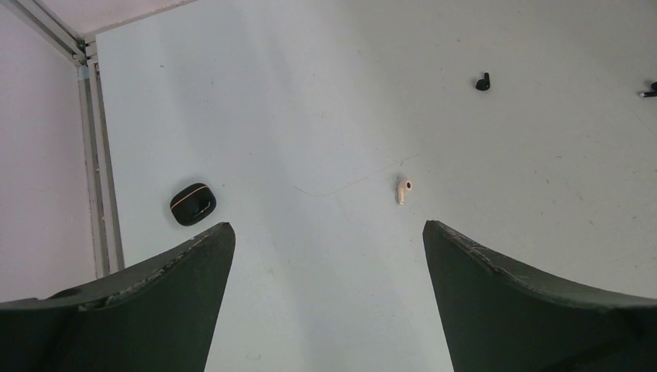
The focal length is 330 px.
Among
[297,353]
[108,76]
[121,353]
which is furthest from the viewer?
[108,76]

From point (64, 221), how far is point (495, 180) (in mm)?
553

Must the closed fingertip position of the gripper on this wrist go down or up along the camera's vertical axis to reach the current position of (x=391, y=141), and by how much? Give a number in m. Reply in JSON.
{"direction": "up", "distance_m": 0.077}

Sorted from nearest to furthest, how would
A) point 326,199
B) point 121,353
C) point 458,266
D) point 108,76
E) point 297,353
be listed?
point 121,353
point 458,266
point 297,353
point 326,199
point 108,76

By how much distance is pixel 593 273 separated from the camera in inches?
14.22

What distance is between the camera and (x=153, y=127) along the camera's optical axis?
1.546 ft

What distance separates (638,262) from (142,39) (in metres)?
0.73

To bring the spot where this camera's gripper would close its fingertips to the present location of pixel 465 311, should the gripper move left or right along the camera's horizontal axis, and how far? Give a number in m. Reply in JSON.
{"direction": "right", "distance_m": 0.043}

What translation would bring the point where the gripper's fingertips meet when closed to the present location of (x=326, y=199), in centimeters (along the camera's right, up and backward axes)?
(-0.4, 0.3, -26.4)

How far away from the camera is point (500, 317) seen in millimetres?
81

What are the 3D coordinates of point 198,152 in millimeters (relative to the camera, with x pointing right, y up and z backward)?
(-179, 46, -452)

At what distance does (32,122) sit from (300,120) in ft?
1.16

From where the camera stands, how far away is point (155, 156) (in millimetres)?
455

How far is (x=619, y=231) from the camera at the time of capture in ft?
1.23

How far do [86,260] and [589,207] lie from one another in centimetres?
63.6

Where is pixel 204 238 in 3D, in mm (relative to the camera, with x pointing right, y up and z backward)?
(-46, -19, -121)

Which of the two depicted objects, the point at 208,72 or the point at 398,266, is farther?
the point at 208,72

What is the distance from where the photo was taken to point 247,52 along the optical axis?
1.651ft

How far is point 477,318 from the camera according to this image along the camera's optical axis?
9.4 cm

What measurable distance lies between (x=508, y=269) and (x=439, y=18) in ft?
1.65

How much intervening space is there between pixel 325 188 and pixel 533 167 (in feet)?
0.84

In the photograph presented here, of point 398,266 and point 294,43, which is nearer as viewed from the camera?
point 398,266

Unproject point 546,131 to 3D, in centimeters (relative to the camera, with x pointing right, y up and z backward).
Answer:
(27.4, 7.0, -42.1)

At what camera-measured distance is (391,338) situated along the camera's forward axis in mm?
356

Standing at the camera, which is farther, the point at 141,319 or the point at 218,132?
the point at 218,132

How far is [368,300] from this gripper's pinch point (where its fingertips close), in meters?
0.25

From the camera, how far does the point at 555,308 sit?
61 mm
